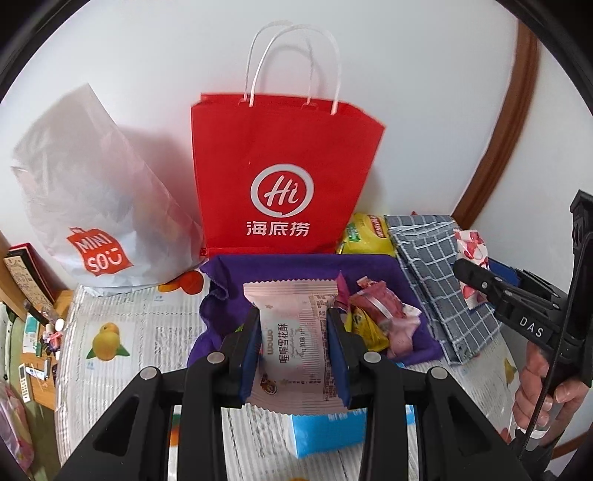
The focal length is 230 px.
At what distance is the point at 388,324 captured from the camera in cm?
30.7

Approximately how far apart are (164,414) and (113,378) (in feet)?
0.950

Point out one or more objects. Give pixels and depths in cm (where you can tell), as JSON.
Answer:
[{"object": "white plastic bag", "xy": [93, 192]}, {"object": "purple cloth", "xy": [297, 265], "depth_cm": 39.0}, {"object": "pale pink snack packet", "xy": [295, 340], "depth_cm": 10.5}, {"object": "light blue box", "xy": [326, 431], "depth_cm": 18.2}, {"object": "tabletop", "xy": [122, 333], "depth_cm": 26.4}, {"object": "red paper bag", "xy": [282, 174], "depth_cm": 28.0}]

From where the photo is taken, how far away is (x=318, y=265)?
1.306ft

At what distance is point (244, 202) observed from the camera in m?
0.302

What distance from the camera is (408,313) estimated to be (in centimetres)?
33.3

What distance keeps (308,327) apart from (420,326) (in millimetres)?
298

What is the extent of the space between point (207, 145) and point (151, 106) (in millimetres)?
167

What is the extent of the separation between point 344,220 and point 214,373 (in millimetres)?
319

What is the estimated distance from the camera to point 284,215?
0.330 metres

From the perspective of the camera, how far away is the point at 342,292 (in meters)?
0.303

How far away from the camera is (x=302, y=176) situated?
0.937 feet

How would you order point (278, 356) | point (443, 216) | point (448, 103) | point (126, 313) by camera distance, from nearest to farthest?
point (278, 356) → point (126, 313) → point (448, 103) → point (443, 216)

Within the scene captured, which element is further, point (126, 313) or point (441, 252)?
point (441, 252)

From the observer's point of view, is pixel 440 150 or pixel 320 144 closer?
pixel 320 144

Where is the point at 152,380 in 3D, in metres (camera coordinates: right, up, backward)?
(-0.048, -0.043, -0.059)

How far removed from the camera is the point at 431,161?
445 millimetres

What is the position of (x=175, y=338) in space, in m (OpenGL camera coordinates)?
(-0.170, -0.118, -0.284)
